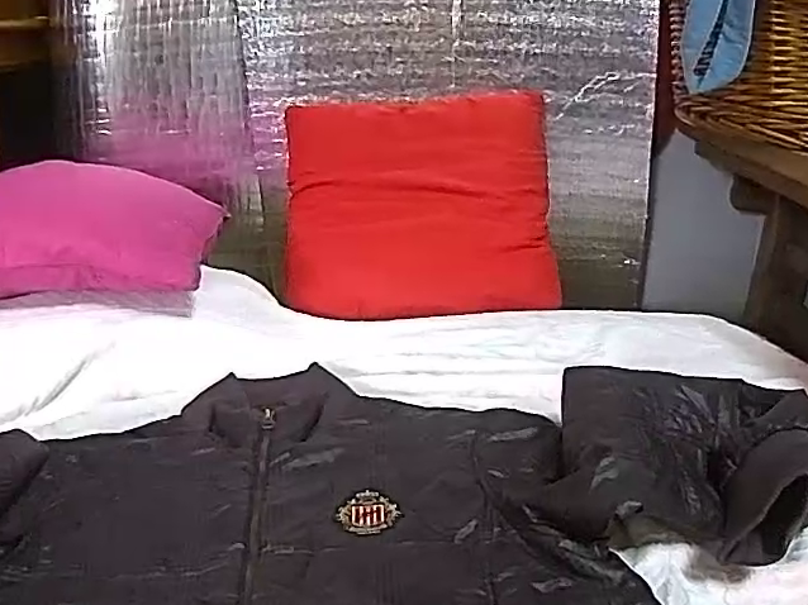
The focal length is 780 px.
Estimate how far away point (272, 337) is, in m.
0.935
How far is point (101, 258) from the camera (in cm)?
83.0
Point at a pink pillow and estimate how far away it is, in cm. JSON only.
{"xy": [60, 232], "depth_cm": 83.3}
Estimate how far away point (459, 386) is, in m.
0.833
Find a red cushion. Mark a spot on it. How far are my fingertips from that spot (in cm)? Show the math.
Where the fingertips would meet: at (438, 587), depth ~ 12.9 cm
Red cushion: at (422, 199), depth ~ 115.2 cm
Ahead = object depth - fingertip depth = 115.2 - 12.9 = 102.3 cm
Right of the fingertips ~ -1.5 cm
Down from the fingertips ~ -30.2 cm
Straight-line distance = sqrt(ahead**2 + right**2 + down**2) = sqrt(102.3**2 + (-1.5)**2 + (-30.2)**2) = 106.7 cm
